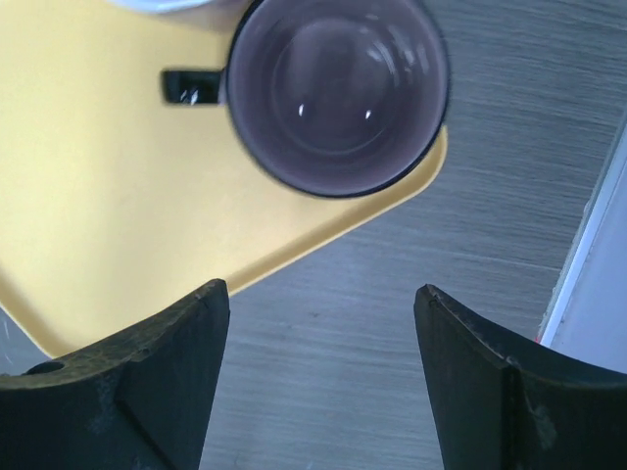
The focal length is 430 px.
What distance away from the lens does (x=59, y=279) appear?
29.4cm

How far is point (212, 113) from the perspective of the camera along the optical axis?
0.838 ft

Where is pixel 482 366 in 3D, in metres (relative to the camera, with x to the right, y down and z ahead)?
(0.034, 0.027, 0.084)

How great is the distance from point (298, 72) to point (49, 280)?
218 millimetres

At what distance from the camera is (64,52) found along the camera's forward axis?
0.813 ft

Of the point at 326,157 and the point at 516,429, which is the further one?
the point at 326,157

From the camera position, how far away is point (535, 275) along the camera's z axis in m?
0.28

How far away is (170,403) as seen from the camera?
0.316 feet

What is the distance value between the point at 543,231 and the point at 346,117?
0.15m

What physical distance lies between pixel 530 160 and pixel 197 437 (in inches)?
9.60

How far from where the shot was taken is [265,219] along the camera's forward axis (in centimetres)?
27.6

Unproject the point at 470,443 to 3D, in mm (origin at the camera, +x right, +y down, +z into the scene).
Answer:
(35, 46, 91)

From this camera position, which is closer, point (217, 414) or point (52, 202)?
point (52, 202)

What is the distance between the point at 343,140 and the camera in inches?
9.88

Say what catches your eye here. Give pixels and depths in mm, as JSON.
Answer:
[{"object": "tray", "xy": [67, 196], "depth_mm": 275}, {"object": "mauve cup", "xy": [338, 93], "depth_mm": 244}]

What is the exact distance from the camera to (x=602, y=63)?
240 mm

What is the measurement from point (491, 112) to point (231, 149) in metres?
0.16

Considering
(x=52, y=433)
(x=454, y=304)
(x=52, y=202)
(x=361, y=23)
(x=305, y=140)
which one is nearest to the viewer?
(x=52, y=433)
